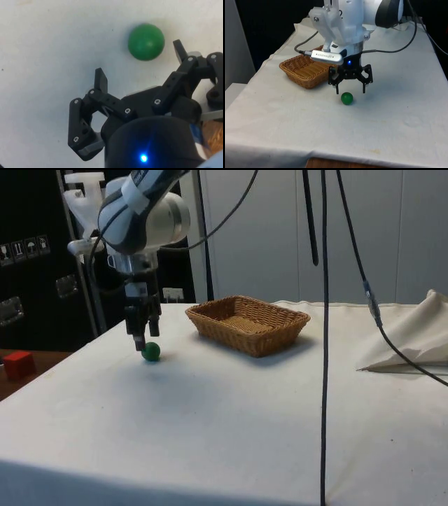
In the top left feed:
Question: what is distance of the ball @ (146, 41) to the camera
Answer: Depth: 24cm.

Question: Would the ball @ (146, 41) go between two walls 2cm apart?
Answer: Nope

